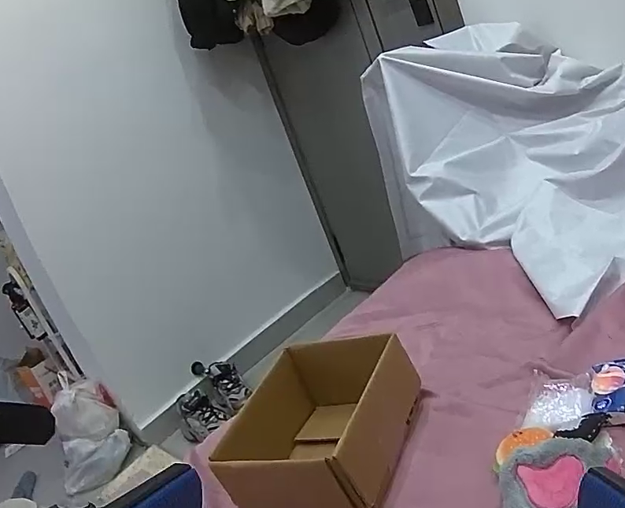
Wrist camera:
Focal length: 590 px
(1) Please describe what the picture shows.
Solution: The picture shows a room with an open cardboard box and some small colourful items on a pink-covered surface, a crumpled white sheet behind them, and shoes and plastic bags on the floor.
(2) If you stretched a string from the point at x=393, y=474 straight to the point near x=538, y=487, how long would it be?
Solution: 0.7 feet
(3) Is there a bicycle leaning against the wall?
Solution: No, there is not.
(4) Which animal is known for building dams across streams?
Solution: The beaver.
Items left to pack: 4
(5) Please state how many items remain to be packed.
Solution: There are 4 items left to pack.
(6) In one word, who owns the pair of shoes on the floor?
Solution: Unknown
